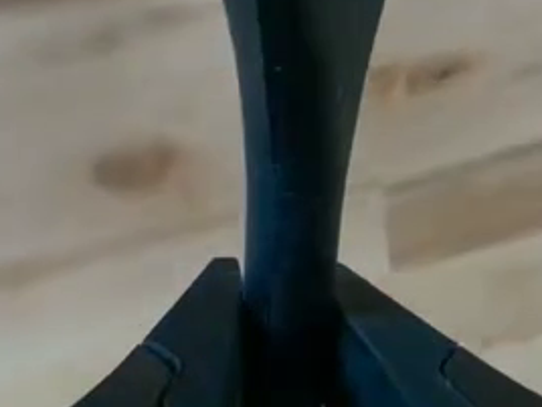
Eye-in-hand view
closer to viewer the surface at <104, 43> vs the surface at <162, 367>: the surface at <162, 367>
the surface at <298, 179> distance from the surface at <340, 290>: 2 cm
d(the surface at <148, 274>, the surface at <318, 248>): 18 cm
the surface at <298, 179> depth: 8 cm
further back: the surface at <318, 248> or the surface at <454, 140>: the surface at <454, 140>
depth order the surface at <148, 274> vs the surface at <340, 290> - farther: the surface at <148, 274>
